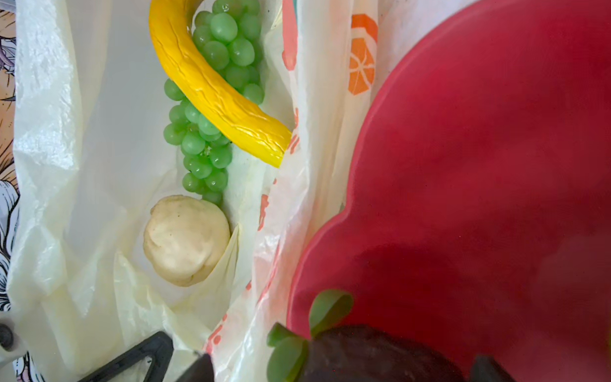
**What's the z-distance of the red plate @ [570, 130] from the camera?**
It's about 83 millimeters away.

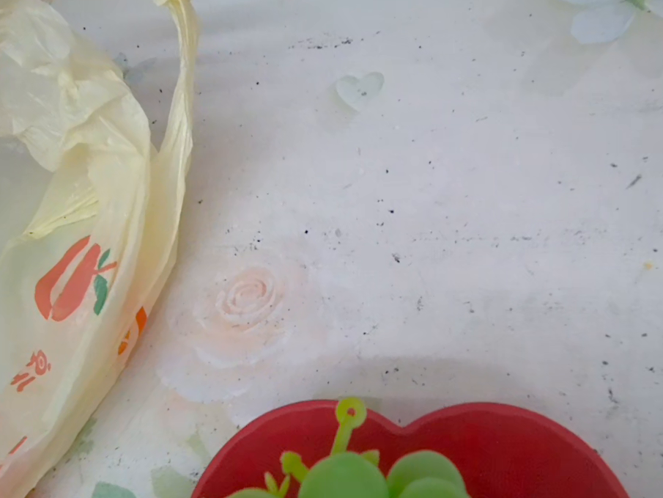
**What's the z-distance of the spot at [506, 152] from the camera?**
It's about 295 millimeters away.

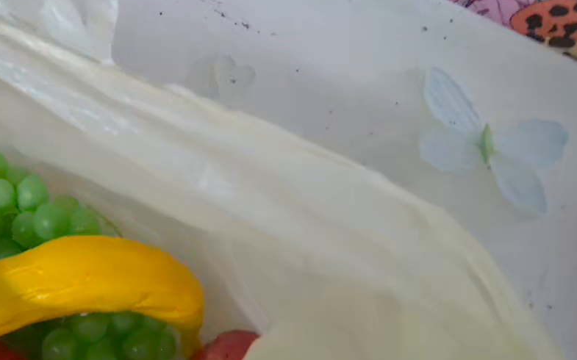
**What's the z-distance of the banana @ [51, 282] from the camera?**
It's about 203 millimeters away.

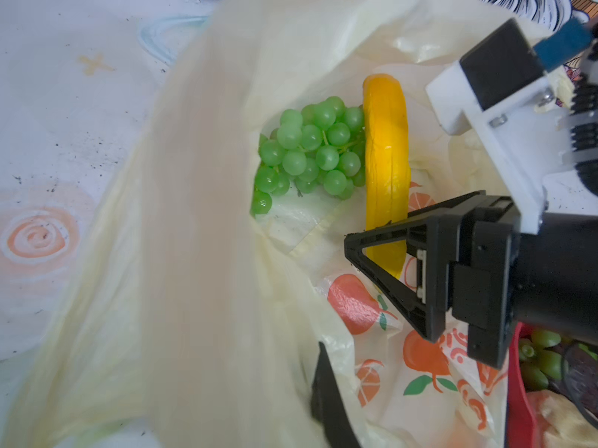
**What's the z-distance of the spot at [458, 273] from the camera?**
It's about 116 millimeters away.

